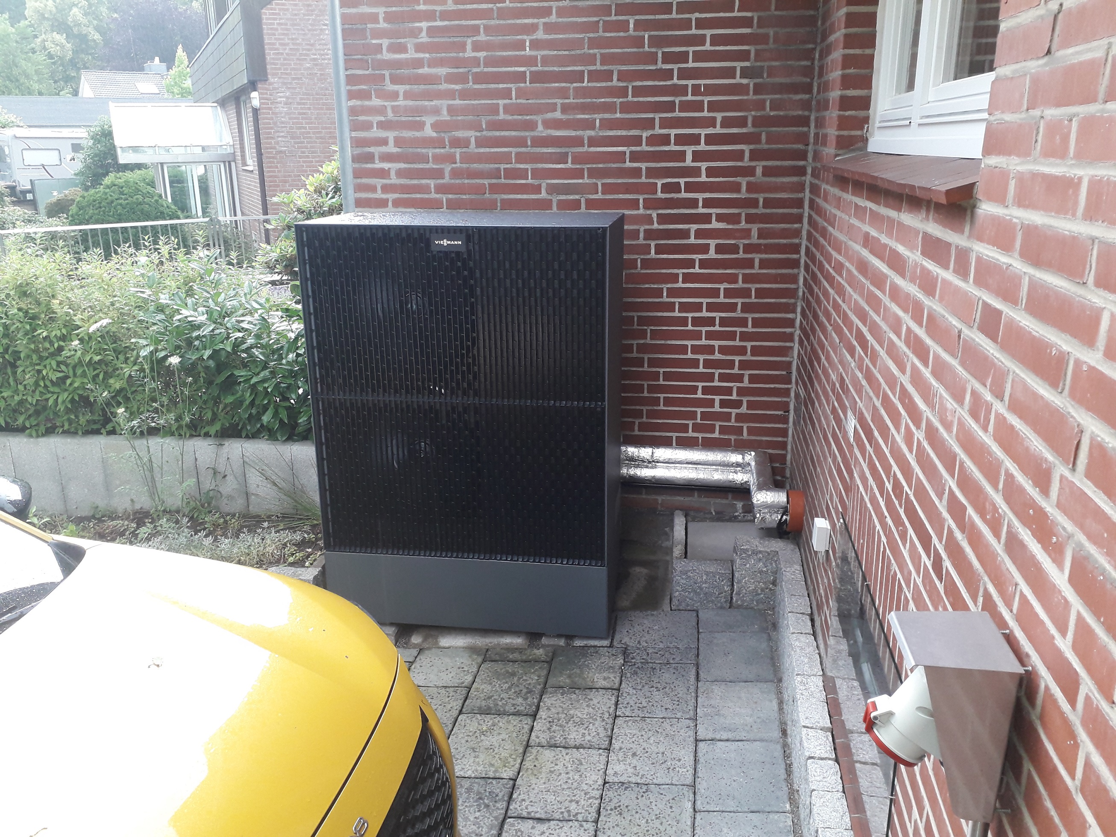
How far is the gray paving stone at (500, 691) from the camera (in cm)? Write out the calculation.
Opposite edges: (463, 711), (547, 663)
Physical size ≈ 36.0 cm
Size in pixels = √((547 − 463)² + (711 − 663)²) = 97 px
Focal length ≈ 870 px
Distance from the camera = focal length × physical size / size in pixels = 870 × 36.0 / 97 = 322.9 cm
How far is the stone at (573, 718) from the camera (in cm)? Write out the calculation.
Opposite edges: (535, 719), (613, 719)
Physical size ≈ 26.8 cm
Size in pixels = 613 − 535 = 78 px
Distance from the camera = focal length × physical size / size in pixels = 870 × 26.8 / 78 = 298.9 cm
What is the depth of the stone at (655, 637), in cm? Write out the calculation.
Opposite edges: (614, 636), (697, 637)
Physical size ≈ 33.2 cm
Size in pixels = √((697 − 614)² + (637 − 636)²) = 83 px
Distance from the camera = focal length × physical size / size in pixels = 870 × 33.2 / 83 = 348.0 cm
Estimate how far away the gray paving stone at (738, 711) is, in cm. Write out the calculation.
Opposite edges: (697, 711), (777, 711)
Physical size ≈ 27.6 cm
Size in pixels = 777 − 697 = 80 px
Distance from the camera = focal length × physical size / size in pixels = 870 × 27.6 / 80 = 300.1 cm
